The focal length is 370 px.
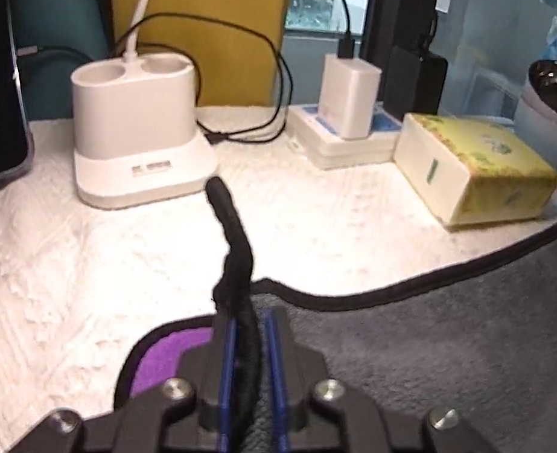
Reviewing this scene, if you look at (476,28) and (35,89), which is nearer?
(35,89)

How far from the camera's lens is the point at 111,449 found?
6.0 centimetres

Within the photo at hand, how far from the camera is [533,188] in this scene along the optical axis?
0.243 meters

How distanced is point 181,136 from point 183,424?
0.229m

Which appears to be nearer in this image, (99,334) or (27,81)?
(99,334)

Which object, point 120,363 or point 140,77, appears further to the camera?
point 140,77

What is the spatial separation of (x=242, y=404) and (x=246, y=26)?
0.256m

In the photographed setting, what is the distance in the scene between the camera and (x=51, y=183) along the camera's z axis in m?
0.231

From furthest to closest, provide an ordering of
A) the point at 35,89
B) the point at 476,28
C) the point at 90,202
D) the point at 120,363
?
the point at 476,28
the point at 35,89
the point at 90,202
the point at 120,363

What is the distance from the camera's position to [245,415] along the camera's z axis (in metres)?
0.103

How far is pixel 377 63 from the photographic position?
0.461 metres

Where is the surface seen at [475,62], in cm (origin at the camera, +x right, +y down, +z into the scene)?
(129.3, -104.2, 197.0)

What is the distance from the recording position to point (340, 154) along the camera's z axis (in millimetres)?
287

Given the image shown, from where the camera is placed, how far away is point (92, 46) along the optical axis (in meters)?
0.246

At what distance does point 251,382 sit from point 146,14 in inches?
9.81

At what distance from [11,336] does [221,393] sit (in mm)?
133

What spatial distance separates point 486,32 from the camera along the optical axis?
1.846 metres

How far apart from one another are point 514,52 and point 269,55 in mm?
2510

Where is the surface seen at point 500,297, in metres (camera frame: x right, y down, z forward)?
(0.116, 0.036, 0.165)

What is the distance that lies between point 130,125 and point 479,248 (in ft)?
0.856

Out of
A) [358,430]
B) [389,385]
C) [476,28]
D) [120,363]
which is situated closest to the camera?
[358,430]

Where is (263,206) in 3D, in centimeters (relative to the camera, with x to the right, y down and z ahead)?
(-1.0, -1.3, 24.3)

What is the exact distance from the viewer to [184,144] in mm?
269
